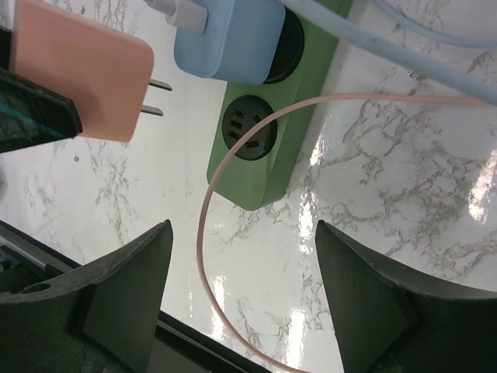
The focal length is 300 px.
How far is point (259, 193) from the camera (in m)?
0.180
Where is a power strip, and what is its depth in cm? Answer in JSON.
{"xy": [254, 180], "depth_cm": 18.0}
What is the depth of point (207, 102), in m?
0.224
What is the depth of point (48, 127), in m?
0.099
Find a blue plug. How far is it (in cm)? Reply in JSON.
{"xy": [235, 47], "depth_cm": 12.5}
